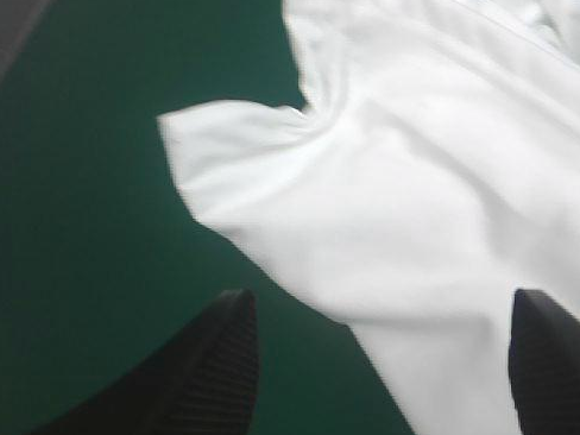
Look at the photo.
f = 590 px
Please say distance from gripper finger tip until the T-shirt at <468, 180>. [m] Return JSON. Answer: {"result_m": 0.16}
